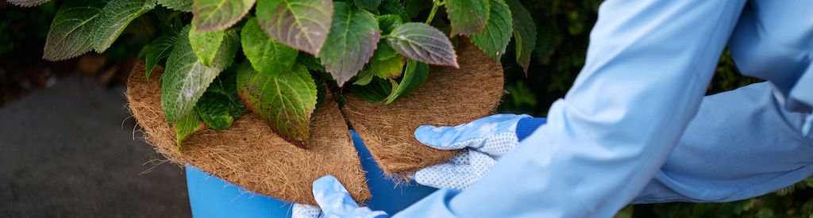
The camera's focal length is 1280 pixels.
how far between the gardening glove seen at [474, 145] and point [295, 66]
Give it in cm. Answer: 23.0 cm
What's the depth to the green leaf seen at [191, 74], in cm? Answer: 141.0 cm
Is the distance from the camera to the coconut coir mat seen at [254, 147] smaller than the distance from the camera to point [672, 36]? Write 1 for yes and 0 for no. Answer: 0
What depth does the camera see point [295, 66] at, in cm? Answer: 143.7 cm
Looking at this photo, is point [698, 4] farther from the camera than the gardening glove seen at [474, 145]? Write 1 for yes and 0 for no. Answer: 0
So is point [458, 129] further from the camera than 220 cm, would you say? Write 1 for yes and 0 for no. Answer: 0
